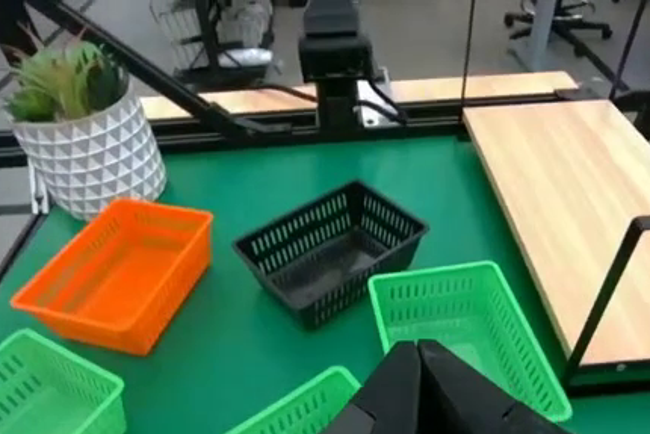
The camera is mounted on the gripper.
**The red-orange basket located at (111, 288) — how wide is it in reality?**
About 118 mm across.

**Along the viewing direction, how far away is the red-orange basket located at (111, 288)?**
I'd estimate 482 mm.

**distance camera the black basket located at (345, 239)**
About 527 mm.

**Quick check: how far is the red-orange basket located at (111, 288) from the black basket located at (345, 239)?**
approx 239 mm

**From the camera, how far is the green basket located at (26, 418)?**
About 383 mm from the camera.

